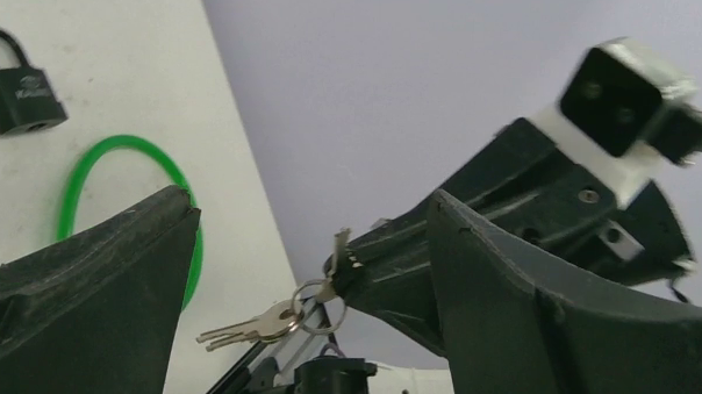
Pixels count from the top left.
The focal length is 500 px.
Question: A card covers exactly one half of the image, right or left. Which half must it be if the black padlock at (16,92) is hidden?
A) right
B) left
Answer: B

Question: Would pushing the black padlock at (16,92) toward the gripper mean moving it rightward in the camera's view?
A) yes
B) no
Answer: A

